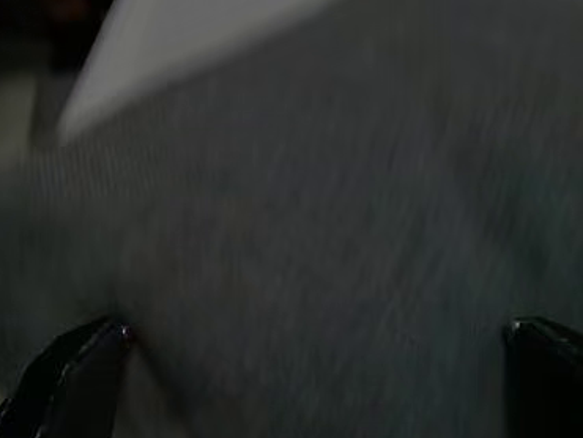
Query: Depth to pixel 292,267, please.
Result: 4.2 in
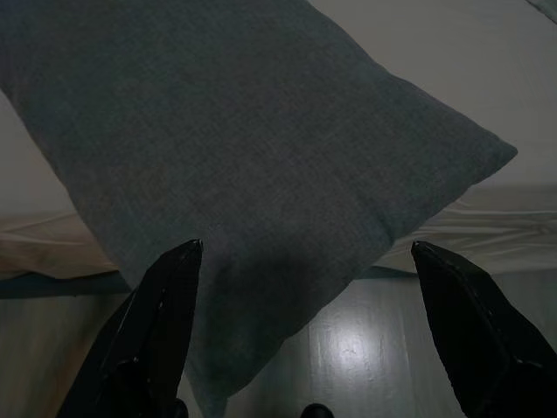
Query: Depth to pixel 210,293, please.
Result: 8.0 in
